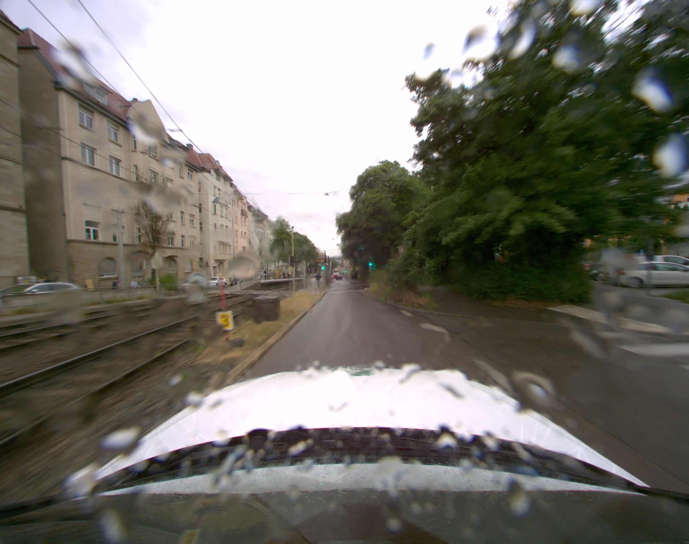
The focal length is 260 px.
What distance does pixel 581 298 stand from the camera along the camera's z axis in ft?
28.2

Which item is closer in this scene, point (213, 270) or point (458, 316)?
point (458, 316)

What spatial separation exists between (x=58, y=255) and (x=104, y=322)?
1844 centimetres

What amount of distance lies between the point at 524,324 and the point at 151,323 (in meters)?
12.2

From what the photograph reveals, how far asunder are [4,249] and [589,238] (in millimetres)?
31788

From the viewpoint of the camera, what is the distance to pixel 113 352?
5879 millimetres

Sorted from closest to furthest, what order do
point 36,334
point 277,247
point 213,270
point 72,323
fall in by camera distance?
point 36,334 → point 72,323 → point 213,270 → point 277,247

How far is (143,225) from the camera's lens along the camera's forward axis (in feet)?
84.6

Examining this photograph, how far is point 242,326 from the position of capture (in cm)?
562

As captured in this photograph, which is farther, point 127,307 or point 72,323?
point 127,307

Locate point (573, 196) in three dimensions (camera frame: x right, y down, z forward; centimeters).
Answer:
(613, -200, 704)

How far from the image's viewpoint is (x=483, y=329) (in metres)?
6.58

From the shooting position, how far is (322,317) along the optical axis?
30.5 ft

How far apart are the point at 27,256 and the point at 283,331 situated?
2428cm

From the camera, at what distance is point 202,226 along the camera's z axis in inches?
1699

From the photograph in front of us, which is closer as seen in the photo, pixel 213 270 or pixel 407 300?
pixel 407 300

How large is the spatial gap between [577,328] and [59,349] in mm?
12249

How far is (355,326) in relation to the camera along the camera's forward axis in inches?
303

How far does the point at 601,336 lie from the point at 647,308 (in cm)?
395

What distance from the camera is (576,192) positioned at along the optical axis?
7.85 meters

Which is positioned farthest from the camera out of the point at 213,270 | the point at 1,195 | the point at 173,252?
the point at 213,270

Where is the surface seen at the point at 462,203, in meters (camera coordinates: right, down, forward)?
(3.79, -2.19, 8.60)

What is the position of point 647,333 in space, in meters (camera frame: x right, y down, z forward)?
(6.37, 1.33, 5.51)
